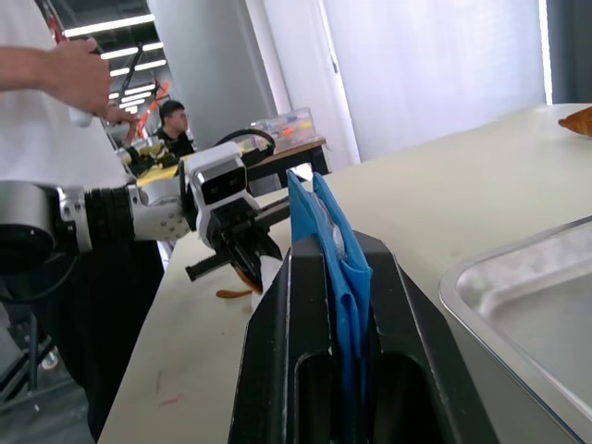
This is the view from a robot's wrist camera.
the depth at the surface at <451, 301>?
230 millimetres or so.
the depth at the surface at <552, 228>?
260 millimetres or so.
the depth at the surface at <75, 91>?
538 millimetres or so.
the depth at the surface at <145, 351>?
318 millimetres or so.
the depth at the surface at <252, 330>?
63 millimetres or so.
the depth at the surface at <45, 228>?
314 millimetres or so.
